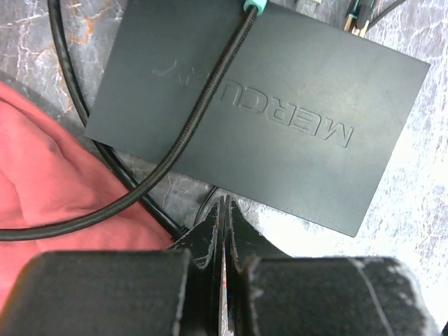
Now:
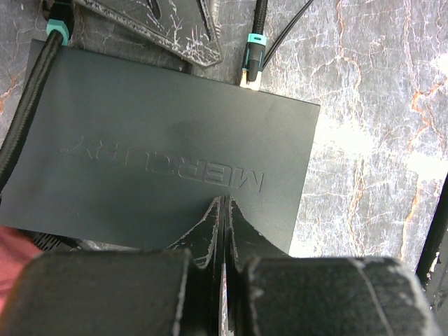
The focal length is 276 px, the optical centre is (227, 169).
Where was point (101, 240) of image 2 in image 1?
[179, 170]
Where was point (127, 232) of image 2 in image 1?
[204, 166]
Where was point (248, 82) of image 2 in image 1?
[353, 29]
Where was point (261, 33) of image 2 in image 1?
out of view
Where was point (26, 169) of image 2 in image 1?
[116, 85]
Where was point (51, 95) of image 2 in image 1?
[151, 12]
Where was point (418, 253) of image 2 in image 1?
out of view
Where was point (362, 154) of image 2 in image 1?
out of view
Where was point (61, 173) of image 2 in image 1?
[148, 94]
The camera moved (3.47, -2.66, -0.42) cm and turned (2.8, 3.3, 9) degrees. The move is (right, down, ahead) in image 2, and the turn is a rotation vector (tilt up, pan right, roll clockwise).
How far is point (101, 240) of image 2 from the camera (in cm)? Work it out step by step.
In image 1: (179, 170)
Lens distortion: small
Without the rotation = (179, 170) rotated by (-2.8, -3.3, -9) degrees = (164, 192)
Shift in x = 164 - 101 = 63 px
Pixels from centre = 164 - 227 = -63 px
Depth = (focal length · move right - pixels from centre · move ahead) / shift = (276 · 3.47 - (-63) · (-0.42)) / 63 = (957.72 - 26.46) / 63 = 931.26 / 63 = 14.8 cm
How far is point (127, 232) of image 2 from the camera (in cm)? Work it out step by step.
In image 1: (204, 166)
Lens distortion: small
Without the rotation = (204, 166) rotated by (-2.8, -3.3, -9) degrees = (189, 184)
Shift in x = 189 - 127 = 62 px
Pixels from centre = 189 - 227 = -38 px
Depth = (focal length · move right - pixels from centre · move ahead) / shift = (276 · 3.47 - (-38) · (-0.42)) / 62 = (957.72 - 15.96) / 62 = 941.76 / 62 = 15.2 cm
